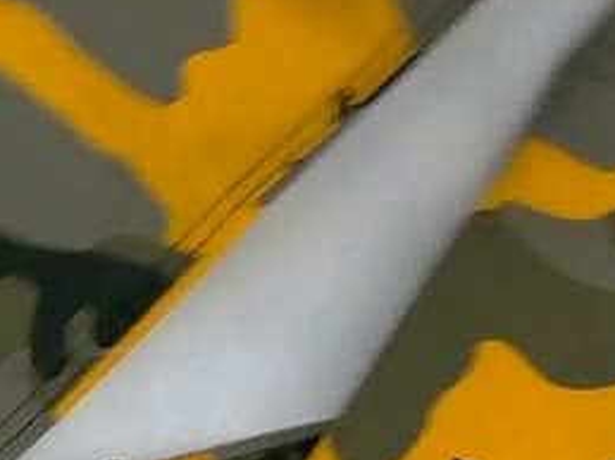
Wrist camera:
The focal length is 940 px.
(1) What distance is there between the surface at (x=308, y=29) and the surface at (x=203, y=199)?
Solution: Roughly 59 mm.
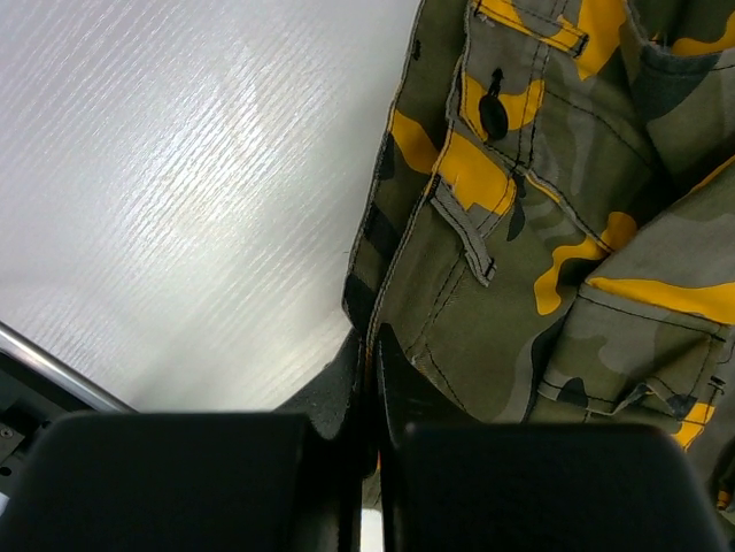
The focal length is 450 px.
(2) What distance is there between the surface at (x=177, y=67) and the surface at (x=218, y=369)?
Solution: Roughly 154 mm.
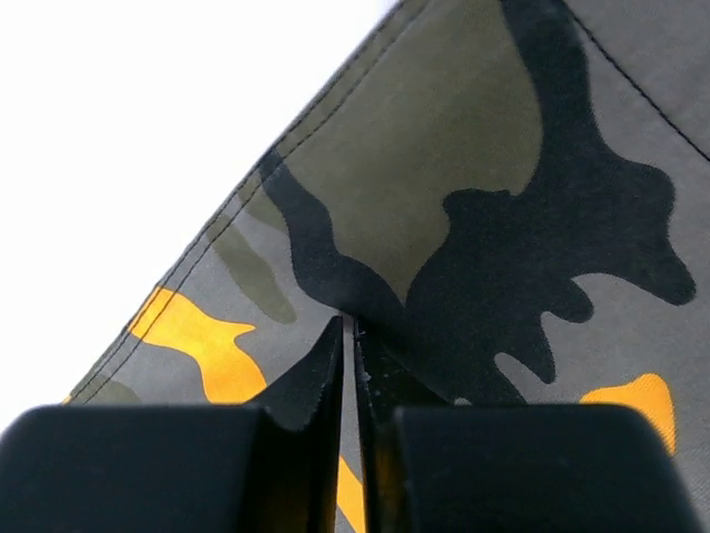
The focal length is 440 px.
(3) What distance is there between the surface at (x=287, y=293) and the surface at (x=41, y=231)?
Solution: Roughly 143 mm.
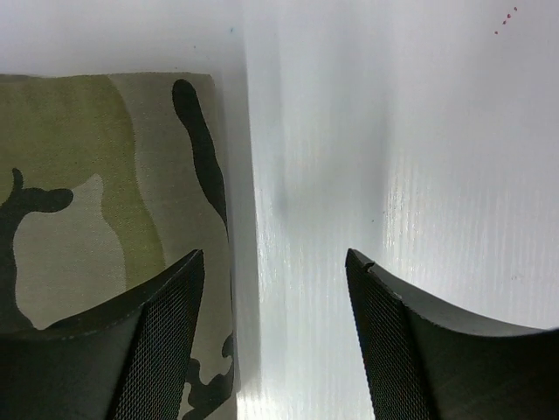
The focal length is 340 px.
(4) What distance is there between the surface at (x=337, y=229) and the surface at (x=38, y=203)?
Solution: Roughly 169 mm.
